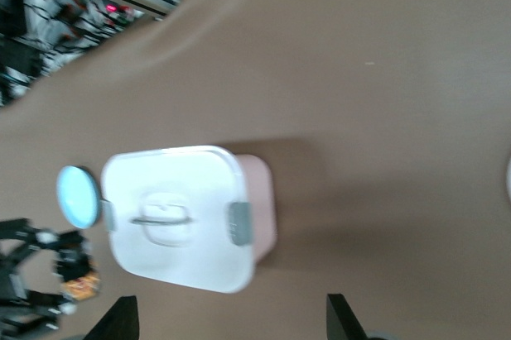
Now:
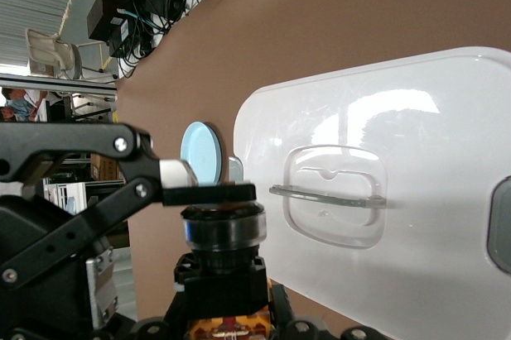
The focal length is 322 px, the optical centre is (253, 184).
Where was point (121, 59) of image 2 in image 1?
out of view
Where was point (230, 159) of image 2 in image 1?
[103, 201]
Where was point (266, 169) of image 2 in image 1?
[127, 206]
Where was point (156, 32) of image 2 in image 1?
[14, 85]
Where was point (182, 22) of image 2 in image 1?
[45, 81]
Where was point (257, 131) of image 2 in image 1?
[119, 184]
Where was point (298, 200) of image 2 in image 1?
[150, 224]
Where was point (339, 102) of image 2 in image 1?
[162, 168]
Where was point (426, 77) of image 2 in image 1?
[197, 158]
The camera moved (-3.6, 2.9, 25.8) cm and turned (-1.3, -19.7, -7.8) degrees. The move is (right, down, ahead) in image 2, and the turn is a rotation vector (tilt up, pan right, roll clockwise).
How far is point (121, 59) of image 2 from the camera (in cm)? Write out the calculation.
Same point in image 1: out of view, so can't triangulate
Depth by eye ≈ 121.4 cm
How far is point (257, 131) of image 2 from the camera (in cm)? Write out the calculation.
Same point in image 1: (119, 184)
Lens distortion: small
Without the rotation = (119, 184) rotated by (1.3, 19.7, 7.8) degrees = (238, 167)
Parallax in y = 167 − 131 = 36 px
Pixels from centre = 167 − 184 = -17 px
Depth = (focal length × move down − pixels from centre × move ahead) ÷ parallax = (322 × 2.9 − (-17) × 25.8) ÷ 36 = (933.8 − (-438.6)) ÷ 36 = 1372.4 ÷ 36 = 38.1 cm
